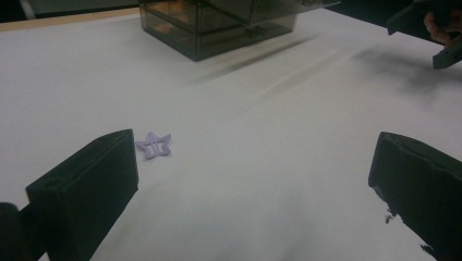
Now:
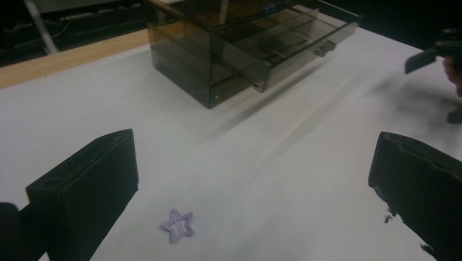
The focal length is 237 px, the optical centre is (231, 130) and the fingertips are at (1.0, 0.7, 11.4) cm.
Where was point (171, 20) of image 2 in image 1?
out of view
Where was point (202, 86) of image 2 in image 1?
[188, 37]
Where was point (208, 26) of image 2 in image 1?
out of view
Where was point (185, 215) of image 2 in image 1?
[162, 137]
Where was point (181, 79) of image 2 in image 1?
[168, 35]
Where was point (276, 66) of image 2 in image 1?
[260, 1]
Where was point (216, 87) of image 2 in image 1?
[203, 37]
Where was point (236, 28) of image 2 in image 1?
out of view
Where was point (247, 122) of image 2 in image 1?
[235, 73]
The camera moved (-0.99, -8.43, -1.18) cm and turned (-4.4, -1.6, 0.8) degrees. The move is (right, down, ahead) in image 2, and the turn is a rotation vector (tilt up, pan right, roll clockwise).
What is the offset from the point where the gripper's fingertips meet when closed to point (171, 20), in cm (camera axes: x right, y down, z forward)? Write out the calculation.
Same point in image 1: out of view, so can't triangulate
Estimated depth ~ 28.0 cm
Right of the camera ~ -7.1 cm
Down from the camera ~ -13.2 cm
Offset = (right, down, depth) - fingertips = (-7.1, -13.2, 28.0) - (1.0, 0.7, 11.4) = (-8.1, -13.9, 16.6) cm
Between the fingers? no
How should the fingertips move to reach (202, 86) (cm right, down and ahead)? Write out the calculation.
Same point in image 1: (188, 37)
Lens distortion: small
With the camera's turn undone = (188, 37) rotated by (4.4, 1.6, -0.8) degrees = (192, 16)
Shift in y = 16 - 86 = -70 px
Pixels from centre = 16 - 130 = -114 px
Depth = (focal length * move down - pixels from centre * move ahead) / shift = (237 * (-8.43) - (-114) * (-1.18)) / (-70) = (-1997.91 - 134.52) / (-70) = -2132.43 / (-70) = 30.5 cm
Right of the camera = (x - centre x) * depth / focal length = (202 - 231) * 30.5 / 237 = -3.7 cm
Down from the camera = (y - centre y) * depth / focal length = (86 - 130) * 30.5 / 237 = -5.7 cm
Offset = (right, down, depth) - fingertips = (-3.7, -5.7, 30.5) - (1.0, 0.7, 11.4) = (-4.7, -6.4, 19.1) cm
Between the fingers? no
